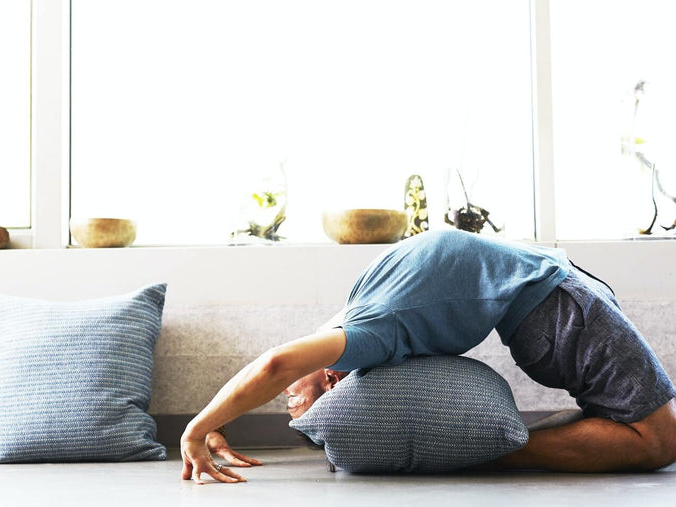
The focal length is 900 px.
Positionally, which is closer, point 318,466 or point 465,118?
point 318,466

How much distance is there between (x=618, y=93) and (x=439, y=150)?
0.75 metres

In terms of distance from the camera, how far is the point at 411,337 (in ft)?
7.46

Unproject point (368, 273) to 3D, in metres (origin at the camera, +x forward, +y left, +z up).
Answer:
(2.34, -0.08, -0.05)

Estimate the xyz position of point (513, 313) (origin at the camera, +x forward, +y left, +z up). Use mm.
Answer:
(2367, -458, -157)

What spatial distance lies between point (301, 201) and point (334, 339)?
1.61 m

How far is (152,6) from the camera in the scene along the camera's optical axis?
12.2 ft

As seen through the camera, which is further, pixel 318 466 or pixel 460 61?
pixel 460 61

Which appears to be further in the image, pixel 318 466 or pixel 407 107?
pixel 407 107

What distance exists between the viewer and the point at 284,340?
3177mm

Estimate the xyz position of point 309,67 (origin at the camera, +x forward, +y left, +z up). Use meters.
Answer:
(3.71, 0.12, 0.77)

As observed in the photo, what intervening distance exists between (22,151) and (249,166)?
3.07ft

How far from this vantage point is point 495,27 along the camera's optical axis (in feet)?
12.1

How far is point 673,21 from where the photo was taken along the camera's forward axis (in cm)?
369

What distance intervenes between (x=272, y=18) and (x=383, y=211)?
40.4 inches

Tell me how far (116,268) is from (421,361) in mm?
1379

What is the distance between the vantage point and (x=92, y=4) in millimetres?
3691

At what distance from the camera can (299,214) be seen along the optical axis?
364 cm

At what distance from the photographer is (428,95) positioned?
369cm

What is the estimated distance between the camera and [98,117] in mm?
3659

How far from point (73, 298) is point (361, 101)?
139cm
